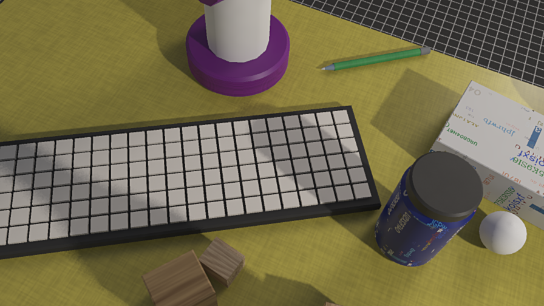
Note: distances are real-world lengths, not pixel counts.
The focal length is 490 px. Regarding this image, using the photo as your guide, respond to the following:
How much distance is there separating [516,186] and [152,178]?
0.37 m

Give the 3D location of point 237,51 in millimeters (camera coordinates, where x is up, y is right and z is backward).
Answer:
(115, -39, -556)

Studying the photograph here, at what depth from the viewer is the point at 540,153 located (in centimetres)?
50.8

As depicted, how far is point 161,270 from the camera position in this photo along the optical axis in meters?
0.42

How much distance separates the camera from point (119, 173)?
51.0cm

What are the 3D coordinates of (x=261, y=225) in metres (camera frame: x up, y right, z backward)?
(-0.074, -0.011, -0.505)

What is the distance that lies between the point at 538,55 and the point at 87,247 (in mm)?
1906

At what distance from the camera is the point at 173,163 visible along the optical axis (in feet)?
1.70

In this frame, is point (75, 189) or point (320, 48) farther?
point (320, 48)

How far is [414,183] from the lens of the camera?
0.40 m

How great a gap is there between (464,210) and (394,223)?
0.07 meters

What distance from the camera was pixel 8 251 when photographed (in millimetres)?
465

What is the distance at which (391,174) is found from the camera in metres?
0.54

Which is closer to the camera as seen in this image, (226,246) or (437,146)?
(226,246)

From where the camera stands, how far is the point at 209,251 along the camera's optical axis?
46.1 cm

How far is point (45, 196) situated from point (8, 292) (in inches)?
3.75

